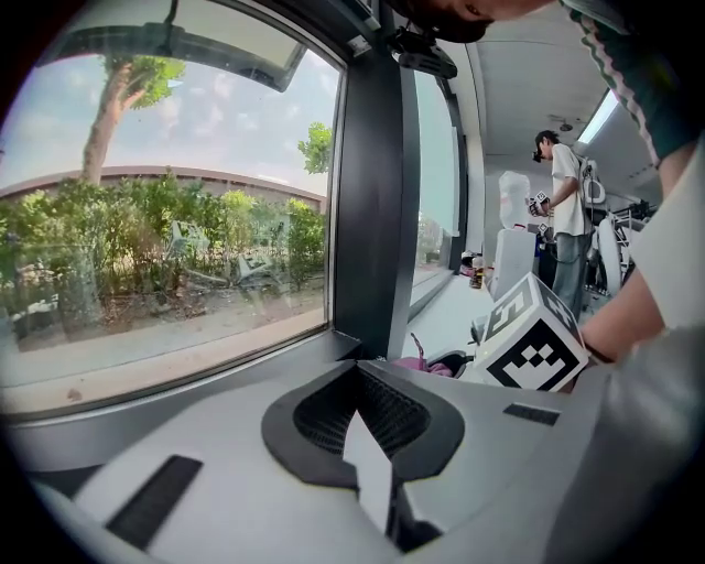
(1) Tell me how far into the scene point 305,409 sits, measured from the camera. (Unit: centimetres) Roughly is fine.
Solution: 6 cm.
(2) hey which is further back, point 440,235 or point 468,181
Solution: Point 468,181.
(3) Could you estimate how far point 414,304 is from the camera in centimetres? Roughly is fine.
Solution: 50 cm.
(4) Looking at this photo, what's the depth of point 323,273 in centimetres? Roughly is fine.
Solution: 29 cm.
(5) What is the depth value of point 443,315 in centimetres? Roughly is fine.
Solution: 53 cm.
